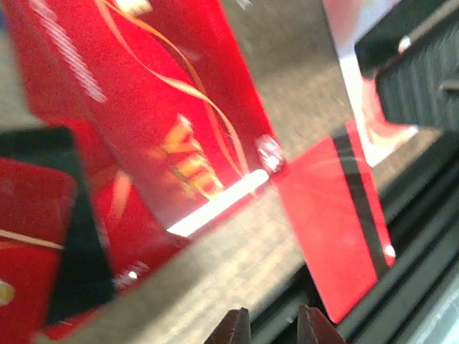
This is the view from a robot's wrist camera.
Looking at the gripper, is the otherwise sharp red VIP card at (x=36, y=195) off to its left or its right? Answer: Left.
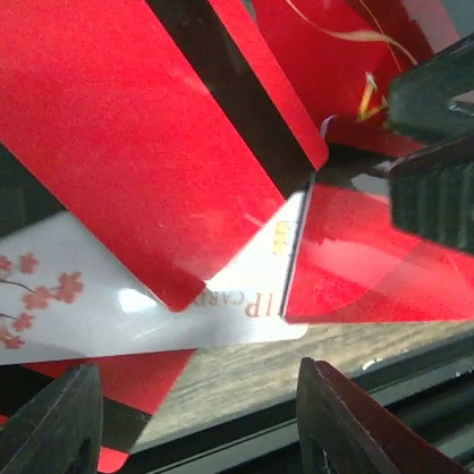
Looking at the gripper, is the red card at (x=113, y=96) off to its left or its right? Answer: Left.
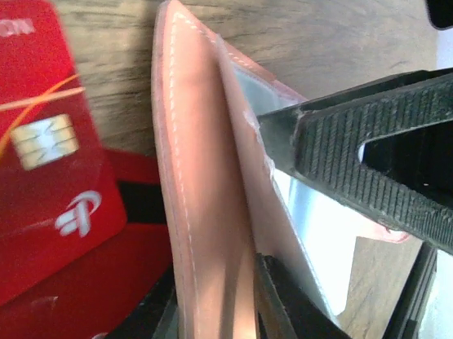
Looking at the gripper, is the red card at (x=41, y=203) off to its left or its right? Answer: Left.
